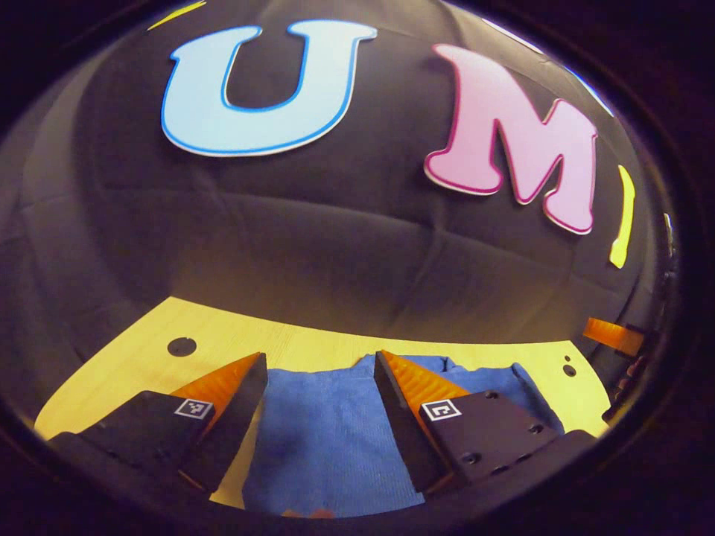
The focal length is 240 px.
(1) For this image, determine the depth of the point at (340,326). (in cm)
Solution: 41.4 cm
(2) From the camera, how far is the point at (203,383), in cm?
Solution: 8.7 cm
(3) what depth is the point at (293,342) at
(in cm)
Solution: 38.6 cm
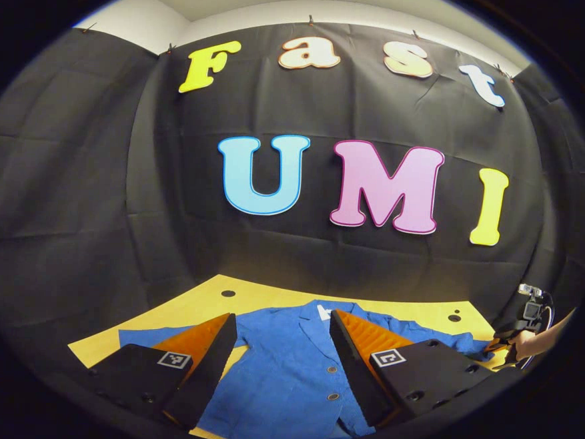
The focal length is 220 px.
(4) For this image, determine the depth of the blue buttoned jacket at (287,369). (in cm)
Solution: 32.8 cm
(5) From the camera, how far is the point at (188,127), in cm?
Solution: 70.4 cm
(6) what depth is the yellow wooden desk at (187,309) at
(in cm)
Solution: 52.0 cm
